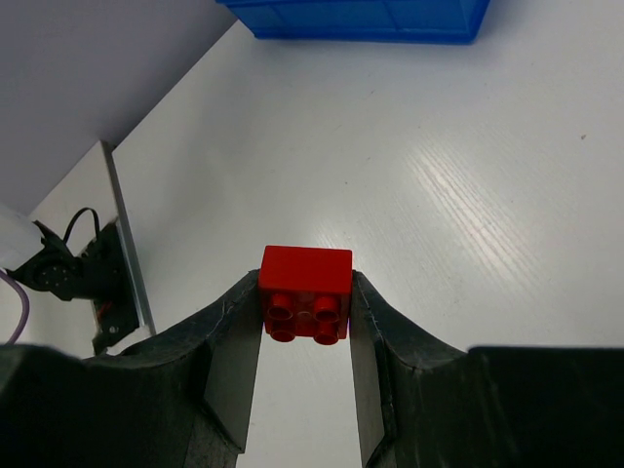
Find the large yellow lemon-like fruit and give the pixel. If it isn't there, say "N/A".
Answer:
N/A
